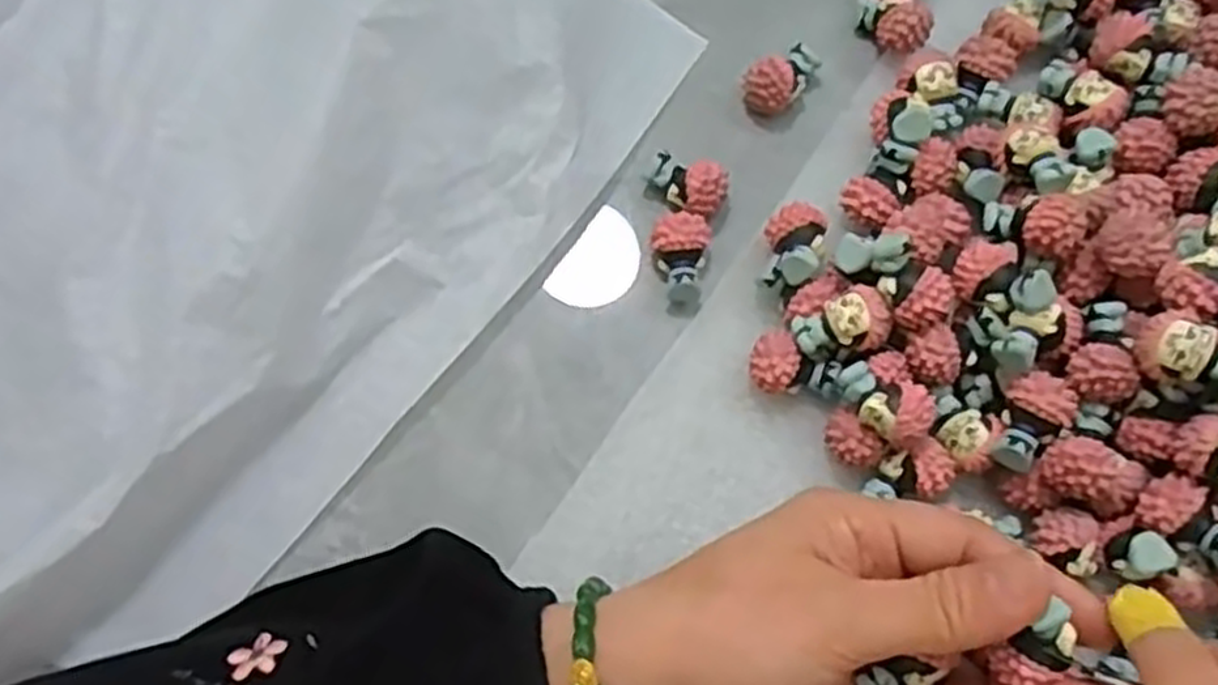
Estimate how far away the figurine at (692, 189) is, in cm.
34.0
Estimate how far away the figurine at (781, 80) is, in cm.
35.2
